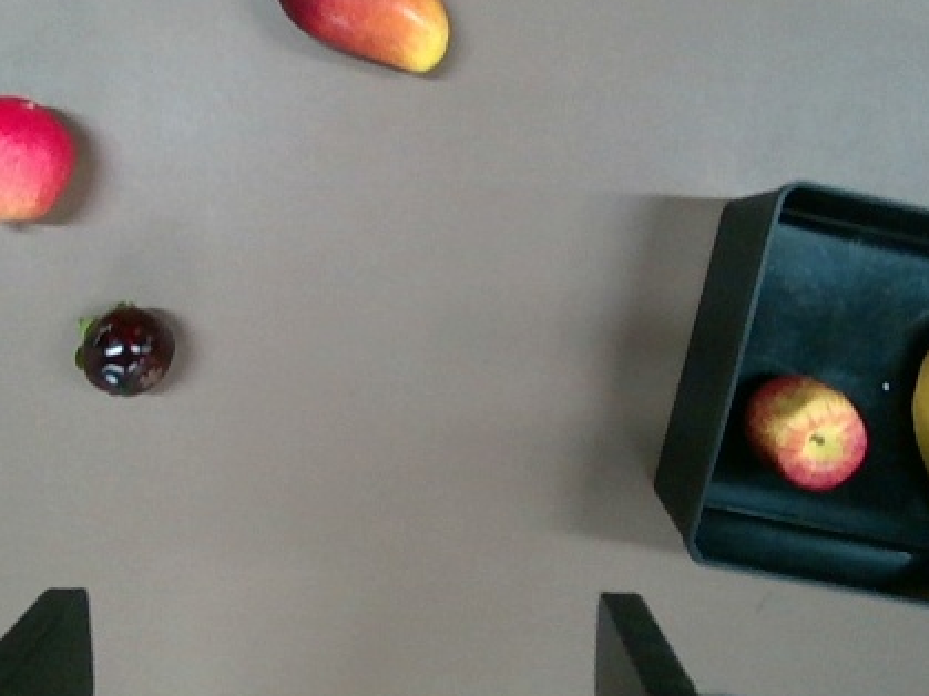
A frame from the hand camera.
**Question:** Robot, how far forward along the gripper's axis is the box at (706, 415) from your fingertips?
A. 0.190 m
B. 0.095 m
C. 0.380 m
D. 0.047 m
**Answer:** C

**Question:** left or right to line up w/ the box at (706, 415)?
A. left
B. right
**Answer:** B

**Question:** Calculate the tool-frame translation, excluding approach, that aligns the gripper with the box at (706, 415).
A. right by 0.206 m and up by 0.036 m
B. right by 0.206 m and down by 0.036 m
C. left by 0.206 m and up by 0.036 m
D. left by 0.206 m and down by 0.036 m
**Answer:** B

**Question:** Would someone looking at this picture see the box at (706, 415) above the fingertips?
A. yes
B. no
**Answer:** A

